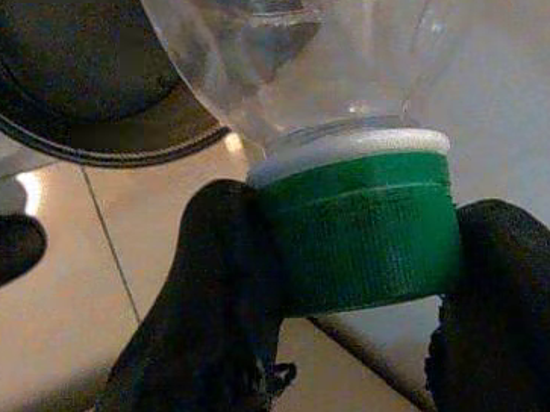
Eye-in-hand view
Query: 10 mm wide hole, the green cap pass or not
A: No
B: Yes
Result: A
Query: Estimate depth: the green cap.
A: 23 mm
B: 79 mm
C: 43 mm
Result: B
